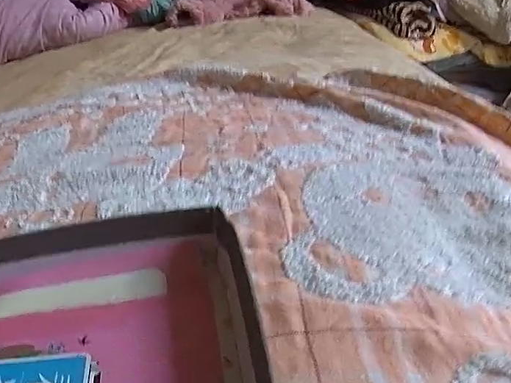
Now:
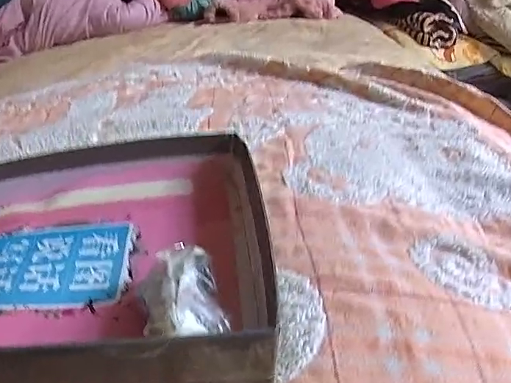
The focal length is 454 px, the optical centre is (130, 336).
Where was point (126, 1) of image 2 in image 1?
[81, 9]
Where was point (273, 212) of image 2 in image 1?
[274, 328]
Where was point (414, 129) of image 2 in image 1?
[426, 161]
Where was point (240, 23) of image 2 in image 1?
[205, 25]
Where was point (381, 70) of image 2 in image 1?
[372, 79]
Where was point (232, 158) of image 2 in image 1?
[215, 240]
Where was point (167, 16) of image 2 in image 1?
[126, 21]
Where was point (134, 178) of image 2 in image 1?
[89, 272]
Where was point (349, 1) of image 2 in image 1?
out of view
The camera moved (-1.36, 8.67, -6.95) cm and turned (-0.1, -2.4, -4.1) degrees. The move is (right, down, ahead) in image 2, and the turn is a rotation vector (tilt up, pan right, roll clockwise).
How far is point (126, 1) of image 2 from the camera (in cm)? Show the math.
Match in image 1: (81, 9)
Lens distortion: too large to triangulate
Depth ≈ 121.5 cm
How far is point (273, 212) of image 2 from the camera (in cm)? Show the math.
Match in image 1: (274, 328)
Lens distortion: too large to triangulate
Depth ≈ 29.1 cm
